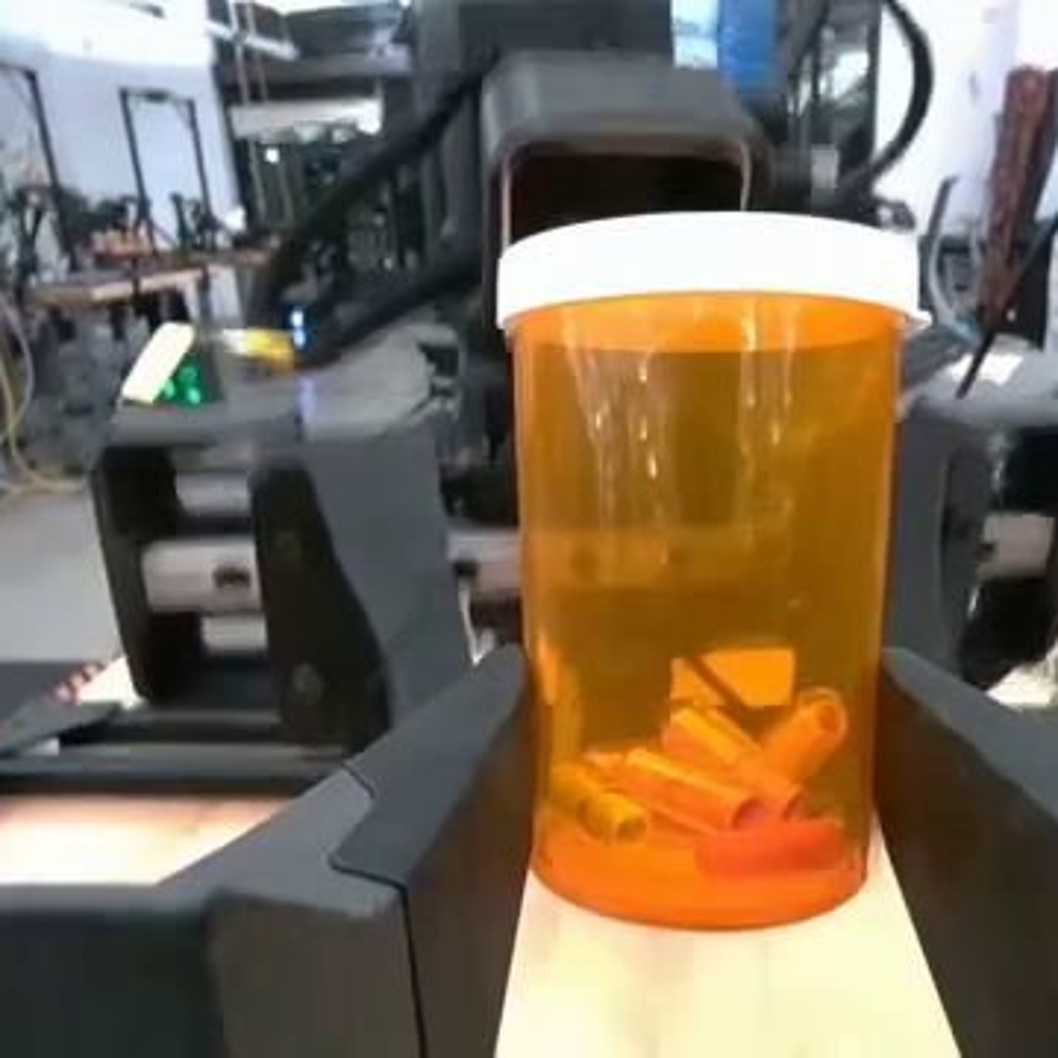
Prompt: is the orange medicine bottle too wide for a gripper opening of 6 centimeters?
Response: no

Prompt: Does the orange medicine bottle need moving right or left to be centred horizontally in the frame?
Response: left

